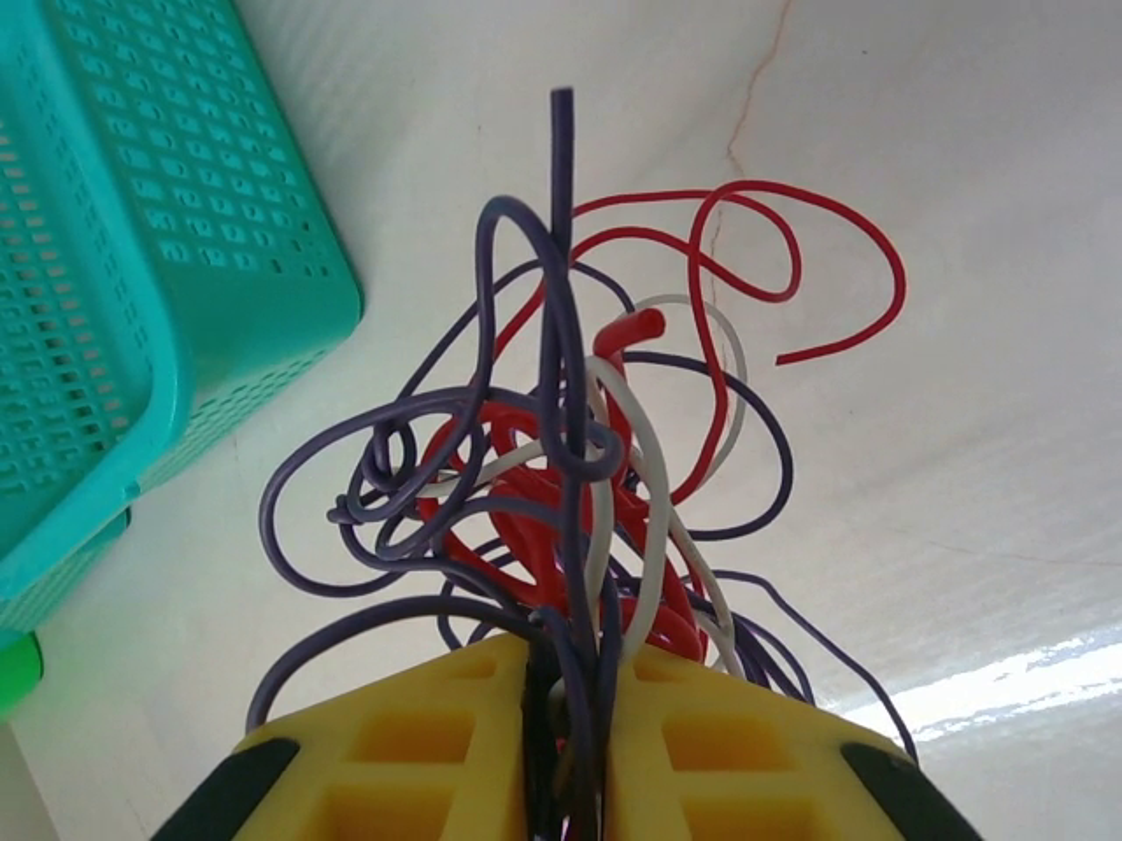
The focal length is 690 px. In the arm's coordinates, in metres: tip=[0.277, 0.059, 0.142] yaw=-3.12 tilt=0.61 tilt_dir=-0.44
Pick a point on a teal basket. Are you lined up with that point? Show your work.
Teal basket: pixel (177, 279)
Spot straight below the gripper: (803, 460)
Error right in the image ≈ -0.154 m
Error up in the image ≈ 0.052 m
Image right, in the arm's axes = (cos(yaw), sin(yaw)) = (cos(-3.12), sin(-3.12)) = (-1.000, -0.022)
Image up, in the arm's axes = (-sin(yaw), cos(yaw)) = (0.022, -1.000)
Move = error right × image right + error up × image up = -0.154 × (-1.000, -0.022) + 0.052 × (0.022, -1.000) = (0.155, -0.049) m
New position = tip + move = (0.277, 0.059) + (0.155, -0.049) = (0.432, 0.010) m
Distance to move = √(0.155² + (-0.049)²) = 0.163 m
Lined up (within 0.02 m)? 0.163 ≥ 0.02, so no
